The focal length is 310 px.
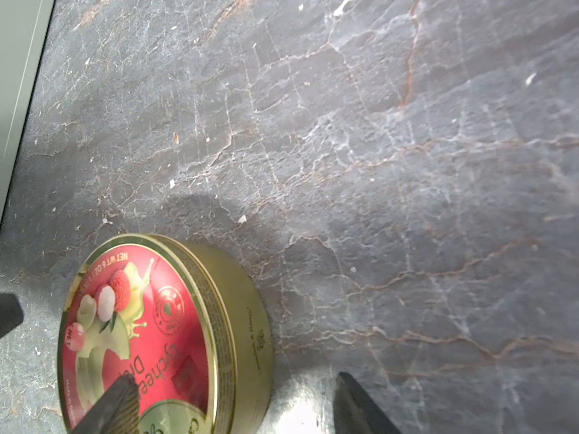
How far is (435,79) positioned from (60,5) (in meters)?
0.324

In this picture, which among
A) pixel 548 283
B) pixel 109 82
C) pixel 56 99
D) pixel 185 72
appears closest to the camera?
pixel 548 283

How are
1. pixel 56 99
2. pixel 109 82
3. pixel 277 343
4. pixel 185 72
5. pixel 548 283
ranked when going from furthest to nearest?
pixel 56 99 > pixel 109 82 > pixel 185 72 > pixel 277 343 > pixel 548 283

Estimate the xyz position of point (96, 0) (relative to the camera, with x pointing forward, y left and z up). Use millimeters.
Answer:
(229, 155, 164)

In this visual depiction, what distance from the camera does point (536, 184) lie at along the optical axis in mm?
107

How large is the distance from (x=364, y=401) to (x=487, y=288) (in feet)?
0.170

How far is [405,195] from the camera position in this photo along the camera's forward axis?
0.396 feet

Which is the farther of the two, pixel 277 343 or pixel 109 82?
pixel 109 82

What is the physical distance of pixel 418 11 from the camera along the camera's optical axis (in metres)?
0.126

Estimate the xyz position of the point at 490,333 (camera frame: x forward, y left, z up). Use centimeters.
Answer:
(10.7, -5.8, -3.3)

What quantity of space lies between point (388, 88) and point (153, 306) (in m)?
0.118

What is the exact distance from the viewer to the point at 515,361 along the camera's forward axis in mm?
104

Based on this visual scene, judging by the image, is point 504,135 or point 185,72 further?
point 185,72

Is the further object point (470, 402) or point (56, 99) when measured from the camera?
point (56, 99)

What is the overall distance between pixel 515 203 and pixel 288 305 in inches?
3.21

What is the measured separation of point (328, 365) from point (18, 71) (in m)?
0.362

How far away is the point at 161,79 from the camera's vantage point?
184mm

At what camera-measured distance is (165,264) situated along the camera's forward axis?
113mm

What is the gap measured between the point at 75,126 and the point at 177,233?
143mm

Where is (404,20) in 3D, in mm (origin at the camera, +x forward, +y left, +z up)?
(128, -42, 69)

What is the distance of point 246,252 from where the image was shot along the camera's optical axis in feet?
0.475

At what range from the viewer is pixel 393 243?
0.120 m

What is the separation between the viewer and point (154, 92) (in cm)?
18.5
